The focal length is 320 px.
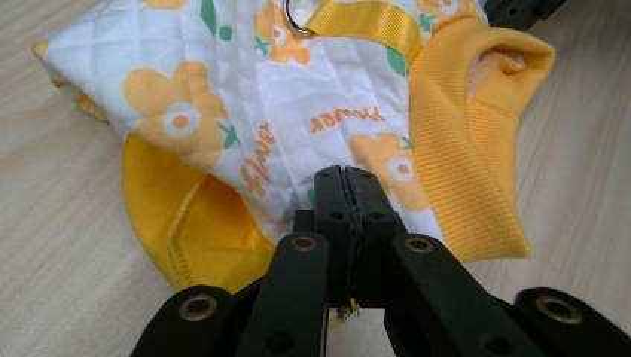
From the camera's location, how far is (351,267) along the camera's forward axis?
8.0 centimetres

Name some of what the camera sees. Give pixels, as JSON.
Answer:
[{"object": "metal ring", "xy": [298, 17]}]

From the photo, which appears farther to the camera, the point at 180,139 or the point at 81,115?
the point at 81,115

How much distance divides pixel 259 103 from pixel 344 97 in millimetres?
29

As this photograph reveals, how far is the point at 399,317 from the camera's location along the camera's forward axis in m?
0.071

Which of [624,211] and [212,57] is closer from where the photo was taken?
[212,57]

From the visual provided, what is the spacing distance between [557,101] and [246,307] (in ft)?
0.628

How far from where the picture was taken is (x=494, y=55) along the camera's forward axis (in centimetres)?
13.1

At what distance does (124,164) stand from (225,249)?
0.039m

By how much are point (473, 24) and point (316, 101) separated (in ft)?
0.240

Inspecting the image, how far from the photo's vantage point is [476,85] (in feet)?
0.413

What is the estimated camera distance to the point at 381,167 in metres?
0.097

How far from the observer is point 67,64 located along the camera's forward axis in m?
0.082

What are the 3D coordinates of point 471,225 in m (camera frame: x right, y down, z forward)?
(0.044, 0.013, 0.092)

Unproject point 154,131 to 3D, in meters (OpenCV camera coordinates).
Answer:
(-0.040, -0.012, 0.080)

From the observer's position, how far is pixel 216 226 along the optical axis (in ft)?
0.320

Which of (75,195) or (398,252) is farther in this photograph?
(75,195)

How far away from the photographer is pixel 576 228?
0.141 metres
